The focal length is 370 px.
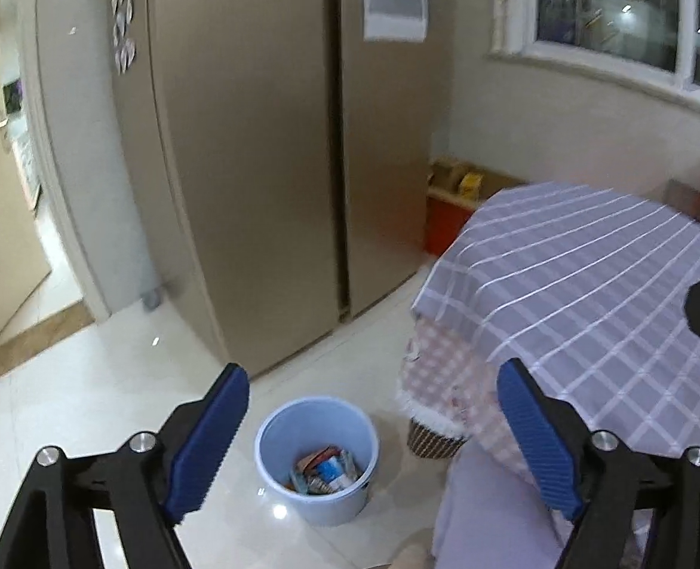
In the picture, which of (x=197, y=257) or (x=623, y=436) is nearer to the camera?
(x=623, y=436)

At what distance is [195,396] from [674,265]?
4.019 ft

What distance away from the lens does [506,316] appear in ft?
0.978

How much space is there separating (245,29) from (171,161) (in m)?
0.321

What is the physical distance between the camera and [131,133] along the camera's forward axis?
35.69 inches

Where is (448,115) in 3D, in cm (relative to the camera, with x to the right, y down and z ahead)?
(44.5, -77.3, 151.9)

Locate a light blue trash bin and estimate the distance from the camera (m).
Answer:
(318, 458), 0.816 m

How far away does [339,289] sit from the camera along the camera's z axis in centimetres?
123.0

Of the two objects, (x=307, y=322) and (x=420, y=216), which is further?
(x=420, y=216)

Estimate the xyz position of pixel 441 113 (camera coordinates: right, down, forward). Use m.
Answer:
(0.419, -0.789, 1.537)

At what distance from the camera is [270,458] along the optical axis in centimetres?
70.8

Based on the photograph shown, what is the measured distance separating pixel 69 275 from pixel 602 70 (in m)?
2.695

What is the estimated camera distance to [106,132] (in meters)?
1.065

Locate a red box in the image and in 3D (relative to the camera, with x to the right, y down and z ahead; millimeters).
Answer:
(447,222), at (410, -261, 1505)

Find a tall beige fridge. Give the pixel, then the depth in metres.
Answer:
(261, 109), 0.741 metres

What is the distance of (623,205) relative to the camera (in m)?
0.495

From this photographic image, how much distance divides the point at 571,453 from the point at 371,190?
3.596 feet

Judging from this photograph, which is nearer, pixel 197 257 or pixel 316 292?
pixel 197 257

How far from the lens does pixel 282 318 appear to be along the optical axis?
42.43 inches

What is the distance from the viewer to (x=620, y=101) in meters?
0.929
